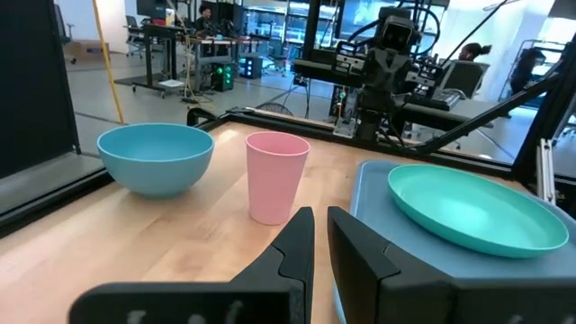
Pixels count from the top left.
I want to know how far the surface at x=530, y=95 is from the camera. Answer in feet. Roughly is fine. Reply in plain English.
2 ft, roughly.
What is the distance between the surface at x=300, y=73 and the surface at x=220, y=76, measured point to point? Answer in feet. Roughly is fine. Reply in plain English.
11 ft or so.
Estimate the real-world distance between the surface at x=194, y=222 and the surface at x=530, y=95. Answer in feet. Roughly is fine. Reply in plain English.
Just about 2 ft.
